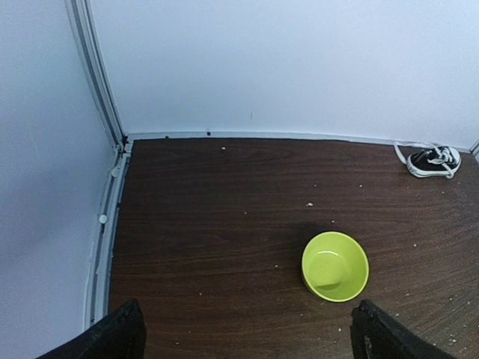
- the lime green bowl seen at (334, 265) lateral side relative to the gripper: right
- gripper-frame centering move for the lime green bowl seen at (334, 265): right: 14.5 cm and down: 19.4 cm
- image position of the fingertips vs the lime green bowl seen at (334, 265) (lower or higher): lower
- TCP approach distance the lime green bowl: 24.0 cm
